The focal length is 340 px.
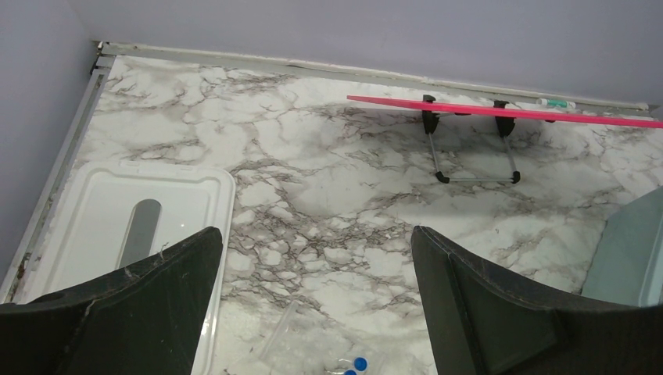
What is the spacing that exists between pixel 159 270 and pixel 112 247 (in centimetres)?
40.3

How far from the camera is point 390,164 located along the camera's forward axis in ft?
1.854

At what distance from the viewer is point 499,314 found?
75 millimetres

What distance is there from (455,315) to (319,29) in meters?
0.580

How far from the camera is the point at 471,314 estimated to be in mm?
89

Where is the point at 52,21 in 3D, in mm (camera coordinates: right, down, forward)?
(-419, -253, 498)

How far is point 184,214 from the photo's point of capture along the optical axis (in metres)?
0.456

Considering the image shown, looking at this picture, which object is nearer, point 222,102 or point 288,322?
point 288,322

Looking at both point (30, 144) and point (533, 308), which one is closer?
point (533, 308)

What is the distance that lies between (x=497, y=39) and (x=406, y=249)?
0.416 metres

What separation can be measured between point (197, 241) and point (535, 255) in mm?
557

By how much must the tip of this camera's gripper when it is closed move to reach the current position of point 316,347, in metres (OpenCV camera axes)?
(-0.016, 0.177, 0.274)

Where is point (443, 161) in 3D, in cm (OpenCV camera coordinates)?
(18.9, -5.2, 58.6)

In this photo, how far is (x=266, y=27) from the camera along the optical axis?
22.71 inches

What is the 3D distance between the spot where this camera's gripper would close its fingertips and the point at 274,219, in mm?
351

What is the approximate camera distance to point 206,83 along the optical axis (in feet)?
1.902

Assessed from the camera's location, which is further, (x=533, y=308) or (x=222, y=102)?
(x=222, y=102)

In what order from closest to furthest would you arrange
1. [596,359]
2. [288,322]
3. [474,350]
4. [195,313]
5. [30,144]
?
[596,359] → [474,350] → [195,313] → [288,322] → [30,144]

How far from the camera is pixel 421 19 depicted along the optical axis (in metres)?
0.566

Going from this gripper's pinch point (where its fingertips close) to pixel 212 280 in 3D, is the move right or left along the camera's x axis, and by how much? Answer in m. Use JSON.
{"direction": "left", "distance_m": 0.043}

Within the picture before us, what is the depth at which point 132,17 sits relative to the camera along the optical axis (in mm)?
558

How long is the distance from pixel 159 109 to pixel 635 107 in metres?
0.979

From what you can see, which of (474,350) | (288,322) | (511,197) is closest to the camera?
(474,350)

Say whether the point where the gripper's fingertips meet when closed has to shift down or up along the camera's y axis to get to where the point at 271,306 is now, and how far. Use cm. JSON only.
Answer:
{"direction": "down", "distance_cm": 13.0}

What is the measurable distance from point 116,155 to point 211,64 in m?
0.227

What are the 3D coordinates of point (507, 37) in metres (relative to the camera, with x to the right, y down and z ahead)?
(0.306, -0.273, 0.597)

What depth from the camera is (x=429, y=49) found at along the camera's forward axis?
62.1cm
